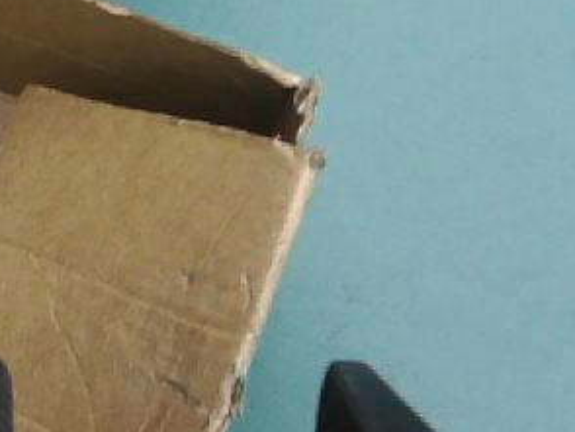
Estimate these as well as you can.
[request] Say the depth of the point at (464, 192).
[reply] Close to 34 cm.
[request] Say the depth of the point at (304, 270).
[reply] Close to 33 cm.
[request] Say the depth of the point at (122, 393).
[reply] Close to 22 cm.
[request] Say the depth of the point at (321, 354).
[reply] Close to 33 cm.
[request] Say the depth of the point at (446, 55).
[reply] Close to 35 cm.
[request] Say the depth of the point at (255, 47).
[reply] Close to 34 cm.
